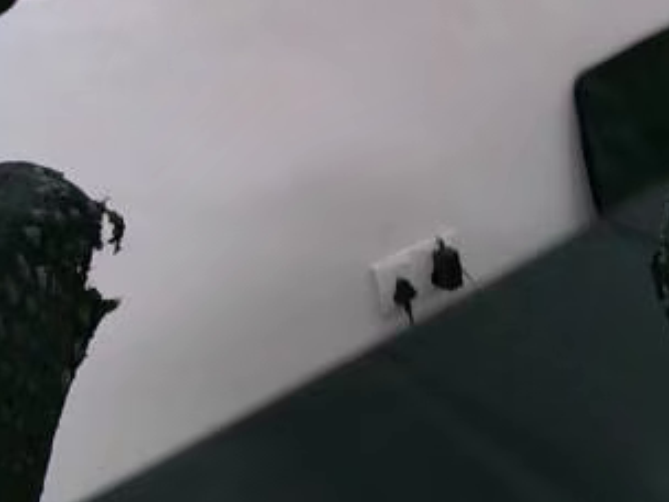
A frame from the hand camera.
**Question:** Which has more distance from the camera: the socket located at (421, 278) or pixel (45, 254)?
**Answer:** the socket located at (421, 278)

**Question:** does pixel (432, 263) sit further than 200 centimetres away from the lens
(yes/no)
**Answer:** no

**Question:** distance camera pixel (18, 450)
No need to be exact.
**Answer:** about 7 centimetres

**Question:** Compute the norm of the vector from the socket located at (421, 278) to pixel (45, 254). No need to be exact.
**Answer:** about 94 centimetres

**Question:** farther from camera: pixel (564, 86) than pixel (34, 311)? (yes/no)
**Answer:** yes

